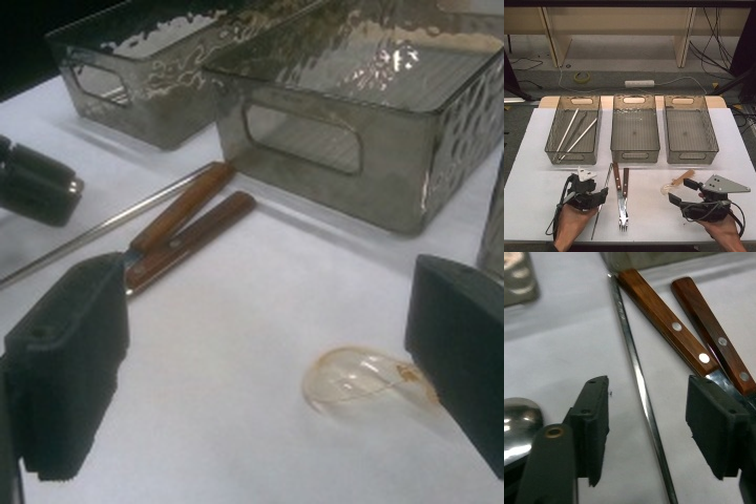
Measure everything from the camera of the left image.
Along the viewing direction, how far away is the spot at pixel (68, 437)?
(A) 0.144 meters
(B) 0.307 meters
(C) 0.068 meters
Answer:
C
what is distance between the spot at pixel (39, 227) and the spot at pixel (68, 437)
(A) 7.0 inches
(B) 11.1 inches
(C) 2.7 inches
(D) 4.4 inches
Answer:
B
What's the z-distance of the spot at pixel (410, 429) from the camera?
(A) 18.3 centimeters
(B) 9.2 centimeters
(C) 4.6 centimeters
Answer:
A
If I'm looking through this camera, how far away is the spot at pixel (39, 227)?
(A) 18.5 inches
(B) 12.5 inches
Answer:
B
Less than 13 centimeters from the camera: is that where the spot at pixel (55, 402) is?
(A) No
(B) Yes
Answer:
B
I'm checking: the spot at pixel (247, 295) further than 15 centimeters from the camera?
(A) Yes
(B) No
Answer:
A
